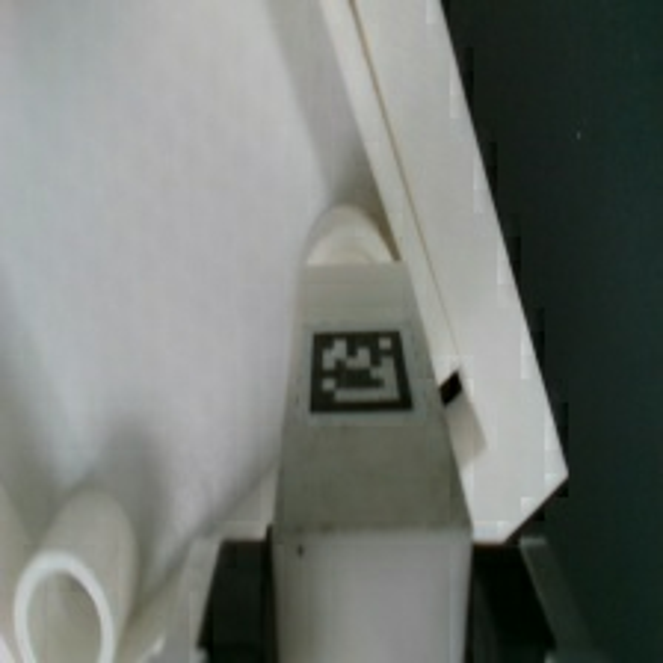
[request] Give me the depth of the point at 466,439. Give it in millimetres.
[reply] Around 153 mm
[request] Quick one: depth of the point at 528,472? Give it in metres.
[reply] Around 0.154 m
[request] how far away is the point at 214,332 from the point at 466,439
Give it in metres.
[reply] Around 0.092 m
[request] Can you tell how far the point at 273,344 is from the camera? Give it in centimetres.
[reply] Around 17.5 cm
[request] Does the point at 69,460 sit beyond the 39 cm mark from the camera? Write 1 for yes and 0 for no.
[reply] 0
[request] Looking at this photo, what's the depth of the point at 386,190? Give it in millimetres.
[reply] Around 141 mm
